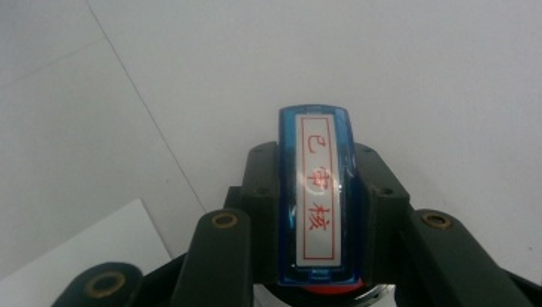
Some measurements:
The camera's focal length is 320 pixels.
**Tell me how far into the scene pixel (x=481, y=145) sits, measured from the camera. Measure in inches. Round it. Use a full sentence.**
Relative to the camera, pixel (x=481, y=145) sits at a depth of 6 inches.

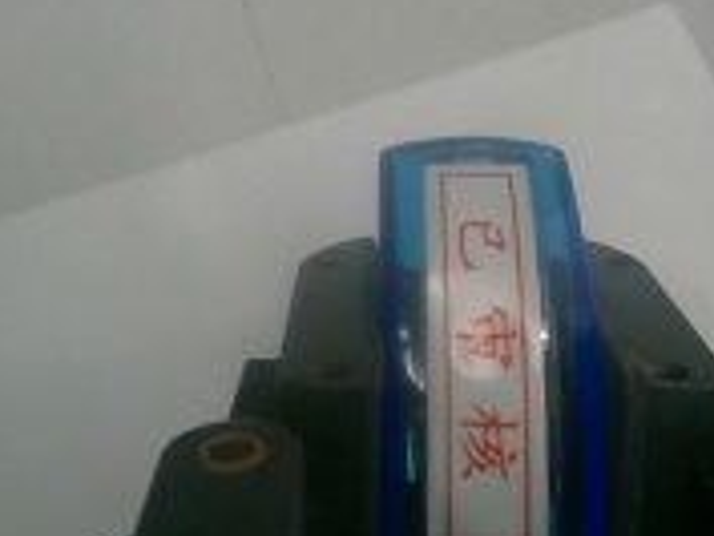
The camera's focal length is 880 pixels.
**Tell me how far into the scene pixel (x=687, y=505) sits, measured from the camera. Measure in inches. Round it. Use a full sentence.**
Relative to the camera, pixel (x=687, y=505) sits at a depth of 3 inches.

